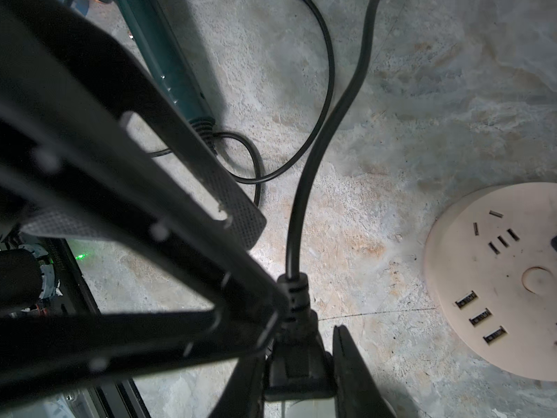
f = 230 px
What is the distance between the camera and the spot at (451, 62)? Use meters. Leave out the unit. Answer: 0.166
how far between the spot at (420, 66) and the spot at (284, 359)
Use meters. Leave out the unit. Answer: 0.207
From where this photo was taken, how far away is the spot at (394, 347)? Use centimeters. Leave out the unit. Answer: 17.9
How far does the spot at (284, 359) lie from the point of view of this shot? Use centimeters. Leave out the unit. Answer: 7.8
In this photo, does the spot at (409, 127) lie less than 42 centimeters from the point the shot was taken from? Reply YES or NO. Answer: YES
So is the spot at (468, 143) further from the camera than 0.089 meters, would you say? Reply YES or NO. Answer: YES
